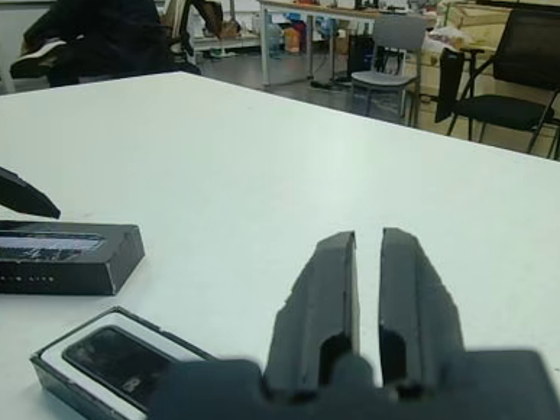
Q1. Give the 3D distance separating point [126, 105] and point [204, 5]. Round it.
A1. ~258 centimetres

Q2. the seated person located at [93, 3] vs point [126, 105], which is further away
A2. The seated person located at [93, 3]

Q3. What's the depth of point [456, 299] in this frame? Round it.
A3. ~29 centimetres

